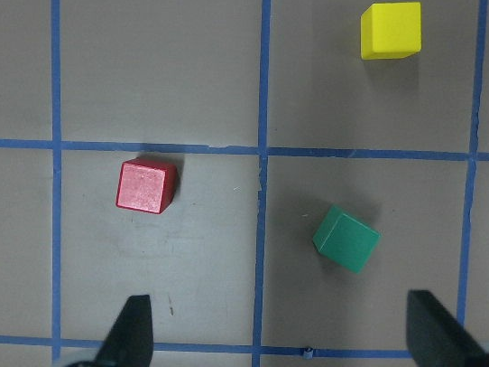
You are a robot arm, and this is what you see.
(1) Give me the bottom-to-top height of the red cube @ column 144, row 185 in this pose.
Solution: 5.1 cm
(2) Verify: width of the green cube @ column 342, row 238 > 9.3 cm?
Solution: No
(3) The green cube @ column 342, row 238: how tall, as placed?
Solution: 5.6 cm
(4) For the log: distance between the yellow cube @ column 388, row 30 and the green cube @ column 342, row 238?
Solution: 21.8 cm
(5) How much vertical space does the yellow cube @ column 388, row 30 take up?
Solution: 4.8 cm
